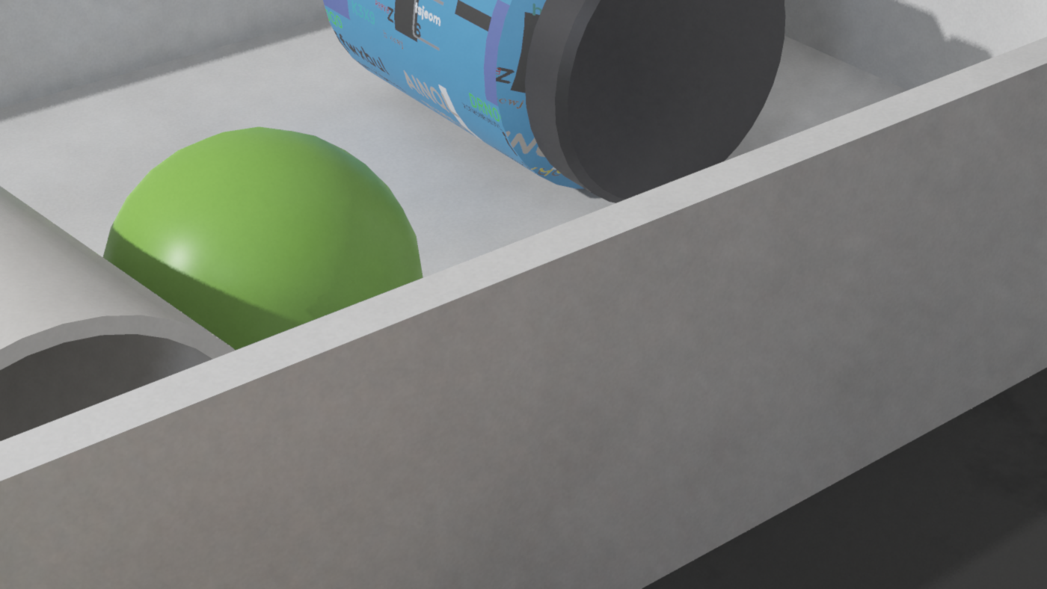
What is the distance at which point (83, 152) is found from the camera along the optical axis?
1.395 feet

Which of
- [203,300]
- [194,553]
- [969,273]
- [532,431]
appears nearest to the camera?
[194,553]

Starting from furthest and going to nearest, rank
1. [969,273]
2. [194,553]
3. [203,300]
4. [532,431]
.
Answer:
[969,273]
[203,300]
[532,431]
[194,553]

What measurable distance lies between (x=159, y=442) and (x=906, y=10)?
11.63 inches

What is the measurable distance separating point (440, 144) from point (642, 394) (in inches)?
6.99

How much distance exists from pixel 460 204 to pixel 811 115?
0.105m

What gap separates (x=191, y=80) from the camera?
0.463m

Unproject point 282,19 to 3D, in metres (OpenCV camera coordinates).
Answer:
(-0.073, -0.083, 0.491)

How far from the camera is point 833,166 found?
10.56 inches

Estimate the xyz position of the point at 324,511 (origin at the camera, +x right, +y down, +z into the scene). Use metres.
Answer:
(-0.028, 0.031, 0.231)

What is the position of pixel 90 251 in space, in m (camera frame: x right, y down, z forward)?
(-0.070, -0.007, 0.263)

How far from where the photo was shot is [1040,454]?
318 mm

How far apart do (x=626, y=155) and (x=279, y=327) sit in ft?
0.396

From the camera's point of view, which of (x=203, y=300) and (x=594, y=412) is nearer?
(x=594, y=412)

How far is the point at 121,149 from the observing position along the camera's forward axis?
0.427 m

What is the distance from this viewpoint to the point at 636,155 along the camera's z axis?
0.378 metres

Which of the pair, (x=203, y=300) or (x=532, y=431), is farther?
(x=203, y=300)

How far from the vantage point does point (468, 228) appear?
389 millimetres

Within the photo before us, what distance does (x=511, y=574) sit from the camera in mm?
263

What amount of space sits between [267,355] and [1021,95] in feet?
0.499

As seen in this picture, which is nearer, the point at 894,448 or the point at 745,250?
the point at 745,250

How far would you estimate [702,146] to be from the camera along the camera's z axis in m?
0.390

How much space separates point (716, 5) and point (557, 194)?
63 mm
